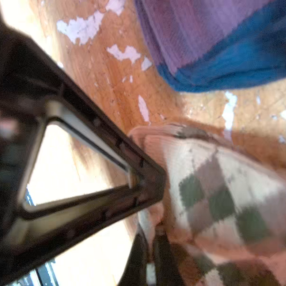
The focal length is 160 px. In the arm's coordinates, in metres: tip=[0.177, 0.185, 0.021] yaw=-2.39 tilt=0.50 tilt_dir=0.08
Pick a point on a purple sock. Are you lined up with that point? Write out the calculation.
Purple sock: pixel (211, 32)
Spot straight below the gripper: (154, 220)
Offset right in the picture ≈ 0.029 m
Offset up in the picture ≈ 0.094 m
Picture right, in the arm's axes = (cos(yaw), sin(yaw)) = (cos(-2.39), sin(-2.39)) = (-0.731, -0.683)
Picture up, in the arm's axes = (-sin(yaw), cos(yaw)) = (0.683, -0.731)
Move = offset right × picture right + offset up × picture up = 0.029 × (-0.731, -0.683) + 0.094 × (0.683, -0.731) = (0.043, -0.089) m
New position = tip + move = (0.177, 0.185) + (0.043, -0.089) = (0.220, 0.096) m
Length of the move = √(0.043² + (-0.089)²) = 0.099 m
Lined up (within 0.02 m)? 0.099 ≥ 0.02, so no
